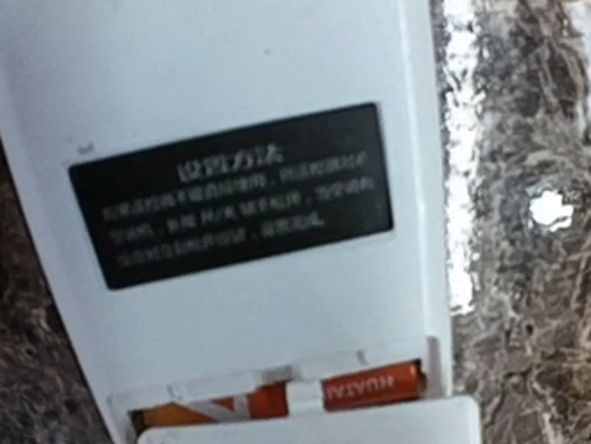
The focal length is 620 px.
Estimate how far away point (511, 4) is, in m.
0.085
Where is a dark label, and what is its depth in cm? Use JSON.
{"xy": [241, 195], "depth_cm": 7.2}
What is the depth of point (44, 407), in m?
0.101
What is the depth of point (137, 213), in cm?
7.1
